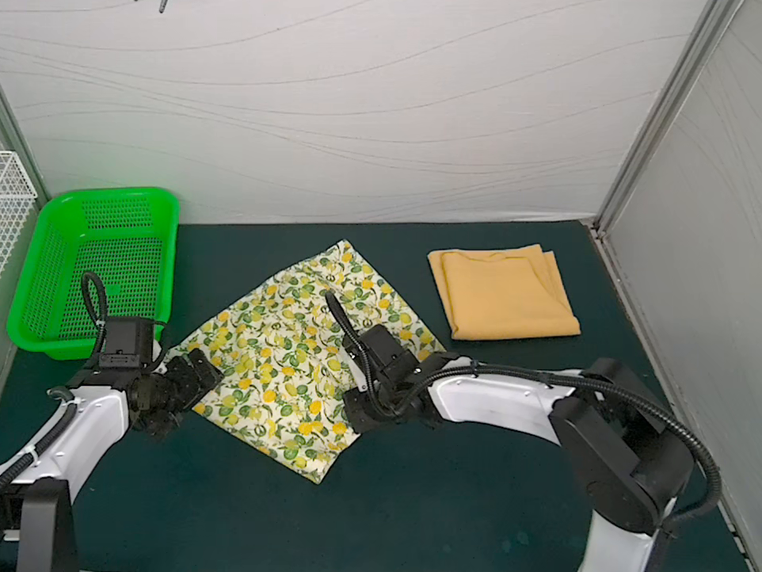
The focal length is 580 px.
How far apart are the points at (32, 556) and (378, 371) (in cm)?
44.8
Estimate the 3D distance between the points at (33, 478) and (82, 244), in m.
0.812
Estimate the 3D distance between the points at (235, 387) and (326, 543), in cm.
28.2
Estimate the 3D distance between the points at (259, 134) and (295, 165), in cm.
9.6
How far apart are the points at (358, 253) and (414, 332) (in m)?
0.214
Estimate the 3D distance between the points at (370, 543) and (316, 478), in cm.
11.9
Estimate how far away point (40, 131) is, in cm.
108.0
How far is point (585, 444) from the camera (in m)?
0.494
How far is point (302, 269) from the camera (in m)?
1.161
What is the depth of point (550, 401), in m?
0.542
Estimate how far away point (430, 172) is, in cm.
118.3
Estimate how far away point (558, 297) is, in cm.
111.3
